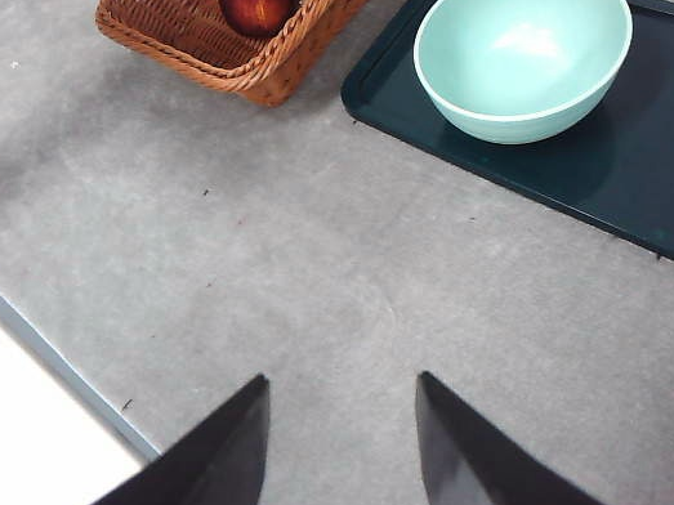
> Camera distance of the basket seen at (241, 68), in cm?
38.6 centimetres
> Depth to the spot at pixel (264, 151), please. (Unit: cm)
43.6 centimetres
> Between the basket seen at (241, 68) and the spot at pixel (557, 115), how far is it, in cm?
20.2 centimetres
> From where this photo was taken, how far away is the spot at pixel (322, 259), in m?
0.378 metres
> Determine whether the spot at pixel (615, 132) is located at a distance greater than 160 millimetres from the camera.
yes
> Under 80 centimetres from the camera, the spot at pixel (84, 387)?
yes
